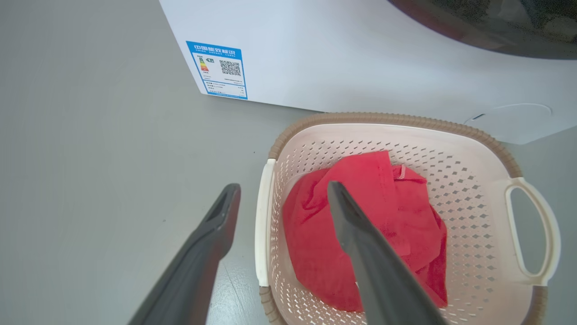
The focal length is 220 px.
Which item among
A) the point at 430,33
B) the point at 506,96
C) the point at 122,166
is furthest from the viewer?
the point at 122,166

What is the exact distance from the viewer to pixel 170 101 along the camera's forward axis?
0.395 m

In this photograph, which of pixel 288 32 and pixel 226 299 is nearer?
pixel 288 32

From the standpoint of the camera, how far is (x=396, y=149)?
30.0cm

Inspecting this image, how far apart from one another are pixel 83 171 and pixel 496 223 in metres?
0.595

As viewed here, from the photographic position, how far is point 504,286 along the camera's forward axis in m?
0.233

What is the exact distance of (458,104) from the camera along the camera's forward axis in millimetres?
297

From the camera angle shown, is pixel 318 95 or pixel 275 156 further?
pixel 318 95

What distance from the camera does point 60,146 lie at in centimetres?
35.7

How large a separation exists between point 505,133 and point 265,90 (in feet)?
1.309

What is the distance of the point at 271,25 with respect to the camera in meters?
0.225

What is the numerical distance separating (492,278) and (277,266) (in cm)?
25.8

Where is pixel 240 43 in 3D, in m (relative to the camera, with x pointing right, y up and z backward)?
(-0.054, 0.132, -0.253)

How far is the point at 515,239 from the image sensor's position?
9.25 inches

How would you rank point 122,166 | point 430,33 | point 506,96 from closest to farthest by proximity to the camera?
point 430,33 → point 506,96 → point 122,166

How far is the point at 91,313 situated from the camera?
0.284 m

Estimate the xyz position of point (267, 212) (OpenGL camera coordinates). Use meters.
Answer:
(-0.018, -0.051, -0.198)

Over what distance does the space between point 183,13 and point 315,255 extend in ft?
1.042

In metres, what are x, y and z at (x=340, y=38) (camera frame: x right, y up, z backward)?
(0.055, 0.122, -0.225)

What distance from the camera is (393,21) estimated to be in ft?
0.649

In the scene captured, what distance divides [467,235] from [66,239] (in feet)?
1.884

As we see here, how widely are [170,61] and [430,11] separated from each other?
43.1 cm

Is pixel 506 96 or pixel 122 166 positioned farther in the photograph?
pixel 122 166
